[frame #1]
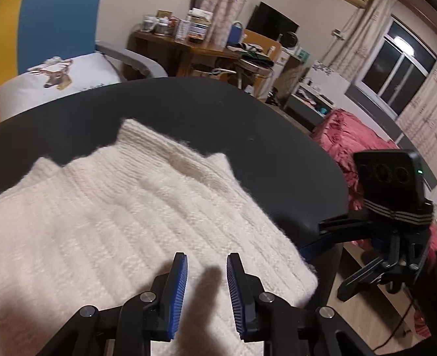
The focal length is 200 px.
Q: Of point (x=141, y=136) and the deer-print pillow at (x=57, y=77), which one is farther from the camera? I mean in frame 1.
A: the deer-print pillow at (x=57, y=77)
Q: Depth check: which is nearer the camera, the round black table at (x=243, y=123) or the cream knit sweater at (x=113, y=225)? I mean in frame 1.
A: the cream knit sweater
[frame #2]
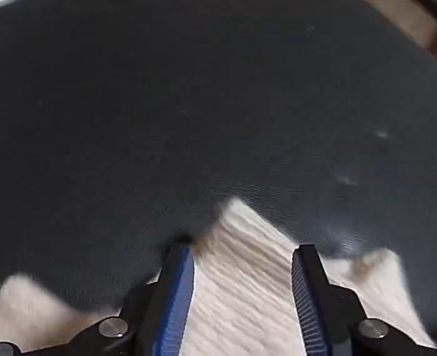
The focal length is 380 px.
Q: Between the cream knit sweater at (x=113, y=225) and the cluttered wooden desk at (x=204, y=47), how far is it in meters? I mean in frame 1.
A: 1.181 metres
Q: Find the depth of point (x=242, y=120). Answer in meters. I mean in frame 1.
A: 0.454 metres
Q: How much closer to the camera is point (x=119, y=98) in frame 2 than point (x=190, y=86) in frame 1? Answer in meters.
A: 0.229 metres
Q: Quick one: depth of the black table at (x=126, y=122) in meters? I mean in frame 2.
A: 0.272 metres
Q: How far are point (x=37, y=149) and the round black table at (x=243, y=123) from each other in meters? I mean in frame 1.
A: 0.409 metres
